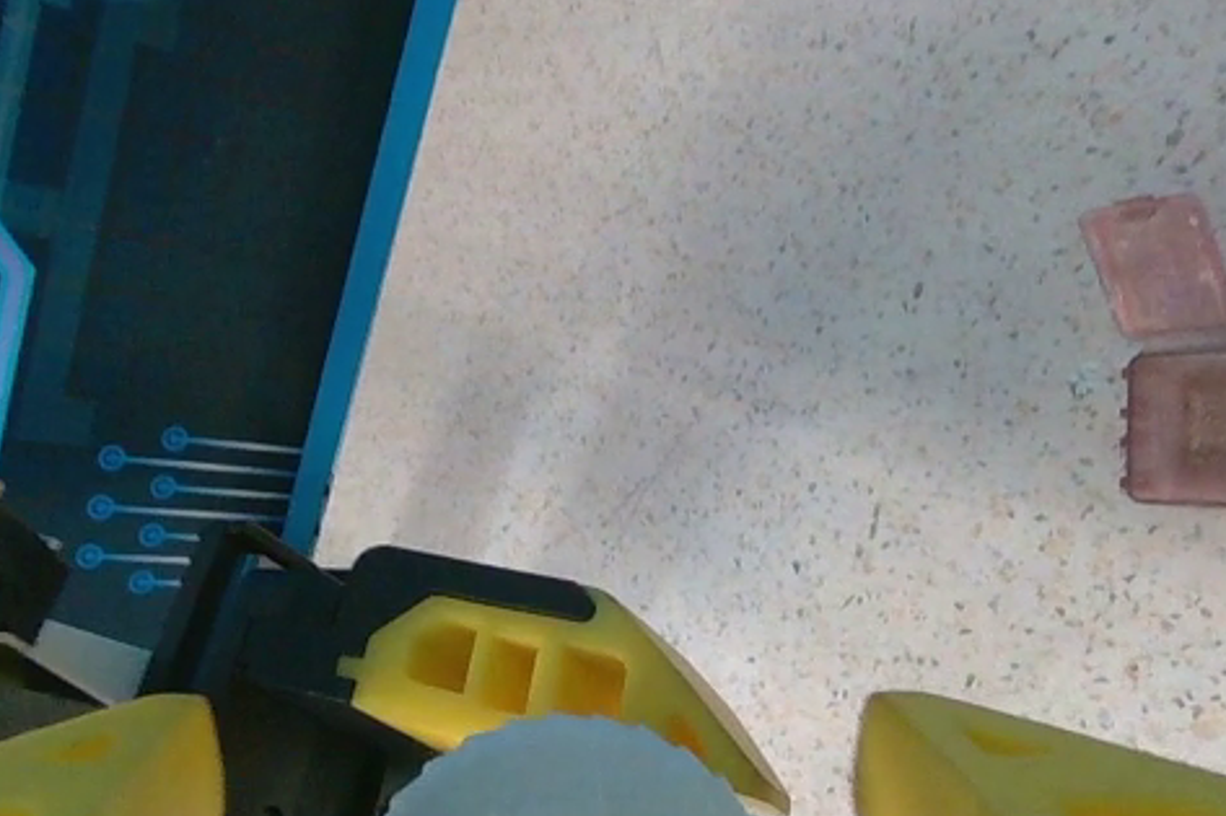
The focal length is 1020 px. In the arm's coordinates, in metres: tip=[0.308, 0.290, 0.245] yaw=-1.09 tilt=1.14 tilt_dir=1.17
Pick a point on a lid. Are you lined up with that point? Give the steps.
Lid: pixel (1152, 247)
Where the gripper would land if it went straight down: (534, 744)
Error right in the picture ≈ -0.010 m, after correcting for the viewing angle (in raw pixels, the point is right of the landing spot)
Error up in the picture ≈ 0.104 m
Picture right, in the arm's axes = (cos(yaw), sin(yaw)) = (cos(-1.09), sin(-1.09)) = (0.462, -0.887)
Picture up, in the arm's axes = (-sin(yaw), cos(yaw)) = (0.887, 0.462)
Move = error right * picture right + error up * picture up = -0.010 * (0.462, -0.887) + 0.104 * (0.887, 0.462) = (0.088, 0.057) m
New position = tip + move = (0.308, 0.290) + (0.088, 0.057) = (0.396, 0.347) m
Length of the move = sqrt(0.088^2 + 0.057^2) = 0.105 m
Lined up (within 0.02 m)? 0.105 >= 0.02, so no
